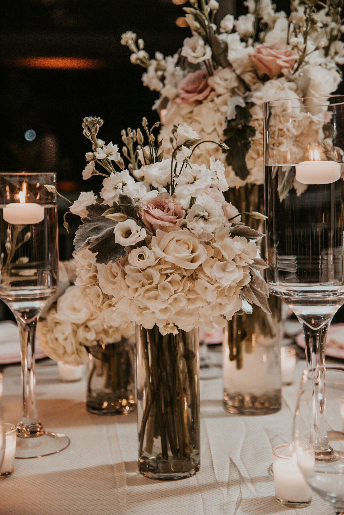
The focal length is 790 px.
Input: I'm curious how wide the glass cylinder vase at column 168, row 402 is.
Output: roughly 4 inches
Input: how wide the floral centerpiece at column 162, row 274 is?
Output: roughly 10 inches
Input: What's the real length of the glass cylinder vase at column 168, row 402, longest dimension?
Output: roughly 9 inches
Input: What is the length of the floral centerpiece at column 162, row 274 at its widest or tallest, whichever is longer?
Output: roughly 20 inches
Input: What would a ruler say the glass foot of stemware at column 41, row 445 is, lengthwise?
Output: roughly 4 inches
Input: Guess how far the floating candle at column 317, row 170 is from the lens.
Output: roughly 45 inches
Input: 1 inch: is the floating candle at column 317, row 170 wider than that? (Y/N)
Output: Y
